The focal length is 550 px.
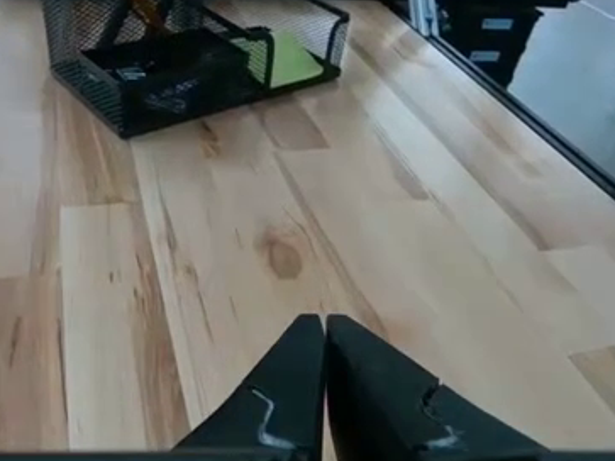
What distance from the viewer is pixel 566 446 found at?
0.230m

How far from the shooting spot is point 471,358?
25.8cm

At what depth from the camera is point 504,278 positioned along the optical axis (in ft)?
1.007

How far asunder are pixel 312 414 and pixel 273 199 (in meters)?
0.267

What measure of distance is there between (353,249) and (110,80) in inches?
7.18

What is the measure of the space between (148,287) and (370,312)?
0.108m

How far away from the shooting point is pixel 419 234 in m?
0.325

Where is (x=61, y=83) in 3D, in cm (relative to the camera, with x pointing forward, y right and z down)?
(38.8, -17.6, -10.5)

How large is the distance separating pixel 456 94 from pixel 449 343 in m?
0.288

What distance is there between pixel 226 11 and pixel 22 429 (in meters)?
0.458

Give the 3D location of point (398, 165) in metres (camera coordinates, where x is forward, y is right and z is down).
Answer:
(0.380, 0.062, -0.044)

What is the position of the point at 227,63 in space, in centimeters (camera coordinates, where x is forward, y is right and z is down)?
(39.1, -5.7, -11.8)

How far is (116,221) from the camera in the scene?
290 mm

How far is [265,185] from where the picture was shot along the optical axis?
33.7 centimetres

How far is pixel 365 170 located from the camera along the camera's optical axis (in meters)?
0.368

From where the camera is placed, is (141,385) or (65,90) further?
(65,90)

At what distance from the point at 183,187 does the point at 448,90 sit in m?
0.275

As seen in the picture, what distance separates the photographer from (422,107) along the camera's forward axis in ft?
1.492

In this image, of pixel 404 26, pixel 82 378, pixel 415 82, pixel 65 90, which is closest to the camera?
pixel 82 378

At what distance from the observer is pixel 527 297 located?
0.977ft

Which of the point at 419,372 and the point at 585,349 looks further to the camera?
the point at 585,349

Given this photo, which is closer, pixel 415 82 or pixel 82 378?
pixel 82 378

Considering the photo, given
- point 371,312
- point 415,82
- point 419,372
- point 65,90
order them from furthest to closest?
point 415,82 > point 65,90 > point 371,312 > point 419,372
